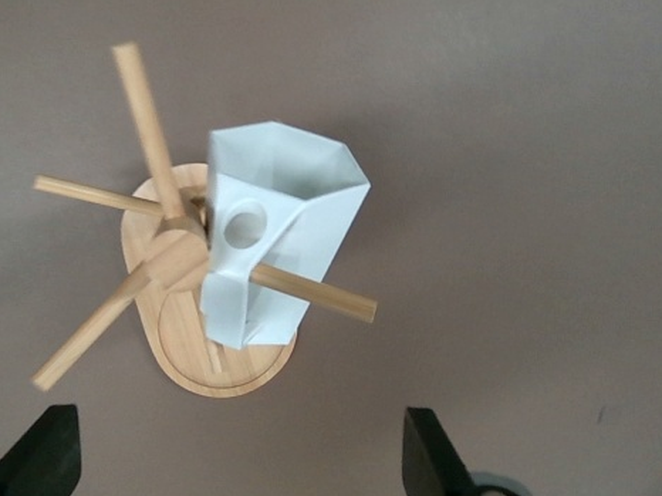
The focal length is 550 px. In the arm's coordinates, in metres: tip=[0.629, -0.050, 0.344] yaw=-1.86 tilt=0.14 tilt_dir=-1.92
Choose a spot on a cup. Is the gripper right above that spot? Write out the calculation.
Cup: pixel (280, 218)
Going straight down, the gripper lands at: (225, 338)
Gap right in the picture ≈ 0.025 m
Gap up in the picture ≈ 0.060 m
Picture right, in the arm's axes = (cos(yaw), sin(yaw)) = (cos(-1.86), sin(-1.86)) = (-0.285, -0.958)
Picture up, in the arm's axes = (-sin(yaw), cos(yaw)) = (0.958, -0.285)
Move = gap right · picture right + gap up · picture up = 0.025 · (-0.285, -0.958) + 0.060 · (0.958, -0.285) = (0.050, -0.041) m
Target = tip + move = (0.629, -0.050) + (0.050, -0.041) = (0.679, -0.091) m
Distance to move = √(0.050² + (-0.041)²) = 0.065 m
Lined up (within 0.02 m)? 0.065 ≥ 0.02, so no
